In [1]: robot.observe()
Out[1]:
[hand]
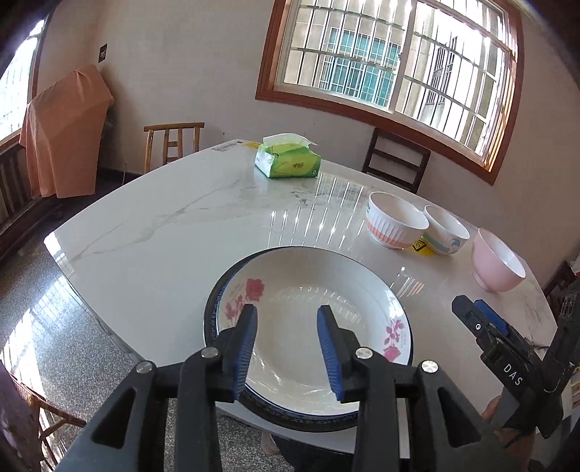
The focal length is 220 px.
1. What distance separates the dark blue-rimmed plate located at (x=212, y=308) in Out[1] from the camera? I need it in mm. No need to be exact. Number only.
175
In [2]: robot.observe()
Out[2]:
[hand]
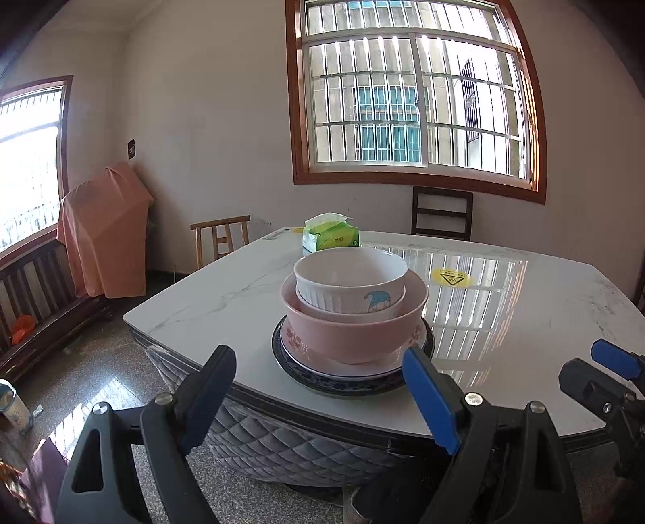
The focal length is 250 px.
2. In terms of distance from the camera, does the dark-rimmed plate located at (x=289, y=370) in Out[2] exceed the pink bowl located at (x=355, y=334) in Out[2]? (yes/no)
Yes
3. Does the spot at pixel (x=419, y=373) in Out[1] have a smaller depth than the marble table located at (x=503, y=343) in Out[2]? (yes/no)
Yes
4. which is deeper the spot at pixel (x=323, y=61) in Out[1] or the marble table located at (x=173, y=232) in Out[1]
spot at pixel (x=323, y=61) in Out[1]
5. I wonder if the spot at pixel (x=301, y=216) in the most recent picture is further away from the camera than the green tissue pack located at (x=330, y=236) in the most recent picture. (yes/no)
Yes
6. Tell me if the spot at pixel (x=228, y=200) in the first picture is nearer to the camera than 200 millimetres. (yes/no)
No
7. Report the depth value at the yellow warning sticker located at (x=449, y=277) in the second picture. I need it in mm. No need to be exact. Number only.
485
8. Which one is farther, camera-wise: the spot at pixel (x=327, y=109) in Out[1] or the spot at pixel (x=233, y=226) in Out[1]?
spot at pixel (x=327, y=109) in Out[1]
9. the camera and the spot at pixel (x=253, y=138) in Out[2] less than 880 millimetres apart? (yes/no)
No
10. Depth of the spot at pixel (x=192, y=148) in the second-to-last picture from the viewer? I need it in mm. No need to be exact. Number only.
1310
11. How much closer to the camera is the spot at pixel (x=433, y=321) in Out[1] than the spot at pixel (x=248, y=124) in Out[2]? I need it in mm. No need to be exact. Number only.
1128
